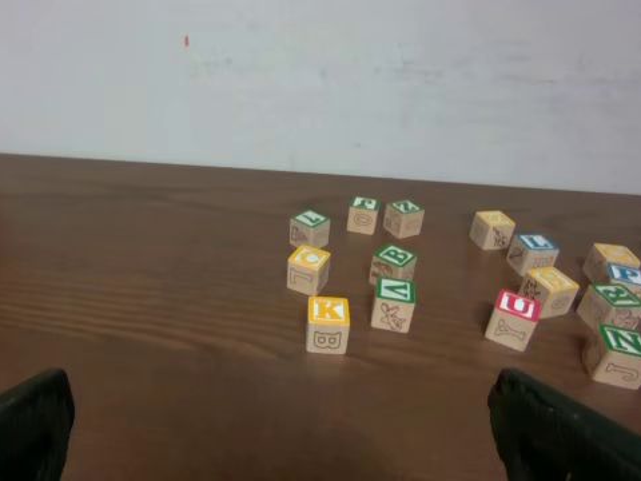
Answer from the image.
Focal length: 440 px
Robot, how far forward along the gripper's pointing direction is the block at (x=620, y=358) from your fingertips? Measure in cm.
15.7
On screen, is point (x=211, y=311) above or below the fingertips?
above
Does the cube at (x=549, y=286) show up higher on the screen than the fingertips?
yes
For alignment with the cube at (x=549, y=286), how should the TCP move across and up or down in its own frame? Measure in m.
right: 0.223 and down: 0.117
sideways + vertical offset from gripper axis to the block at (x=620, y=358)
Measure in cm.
right: 23.3 and down: 12.9
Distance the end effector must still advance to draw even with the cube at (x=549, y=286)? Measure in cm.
23.1
